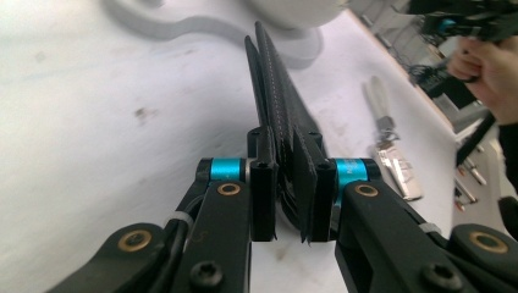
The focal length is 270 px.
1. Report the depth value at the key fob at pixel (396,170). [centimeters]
approximately 26.1 cm
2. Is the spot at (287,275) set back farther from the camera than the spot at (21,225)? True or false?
true
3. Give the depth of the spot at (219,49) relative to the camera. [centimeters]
approximately 23.2 cm
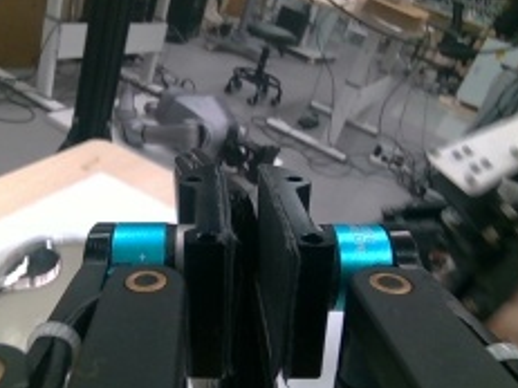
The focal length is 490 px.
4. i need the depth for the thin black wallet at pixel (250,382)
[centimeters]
approximately 9.4 cm
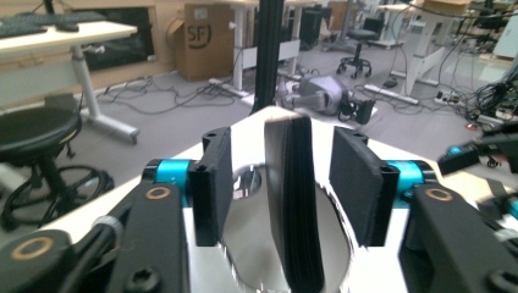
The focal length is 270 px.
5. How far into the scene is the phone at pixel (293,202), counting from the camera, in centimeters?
approximately 15.1 cm
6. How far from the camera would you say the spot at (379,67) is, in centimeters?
approximately 319.8 cm
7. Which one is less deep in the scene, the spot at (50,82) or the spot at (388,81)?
the spot at (50,82)
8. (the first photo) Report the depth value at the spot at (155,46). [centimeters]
approximately 19.3 cm
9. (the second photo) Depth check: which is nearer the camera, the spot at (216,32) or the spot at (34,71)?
the spot at (34,71)
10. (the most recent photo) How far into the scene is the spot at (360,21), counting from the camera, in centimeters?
approximately 340.7 cm
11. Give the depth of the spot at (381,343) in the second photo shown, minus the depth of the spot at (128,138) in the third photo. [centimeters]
-151.0 cm
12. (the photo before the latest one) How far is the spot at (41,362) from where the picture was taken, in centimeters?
approximately 6.0 cm
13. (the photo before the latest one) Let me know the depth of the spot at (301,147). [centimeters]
approximately 273.5 cm
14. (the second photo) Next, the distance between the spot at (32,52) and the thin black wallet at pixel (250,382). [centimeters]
approximately 271.8 cm
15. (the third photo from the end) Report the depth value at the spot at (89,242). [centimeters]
approximately 11.4 cm
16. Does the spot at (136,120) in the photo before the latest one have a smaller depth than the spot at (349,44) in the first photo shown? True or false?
false
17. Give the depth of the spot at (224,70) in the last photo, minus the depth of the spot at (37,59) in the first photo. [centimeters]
245.6 cm
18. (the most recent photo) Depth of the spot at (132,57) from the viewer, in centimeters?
approximately 229.9 cm
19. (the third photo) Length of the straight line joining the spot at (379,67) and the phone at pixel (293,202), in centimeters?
approximately 351.0 cm
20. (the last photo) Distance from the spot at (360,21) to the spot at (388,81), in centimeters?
approximately 116.1 cm
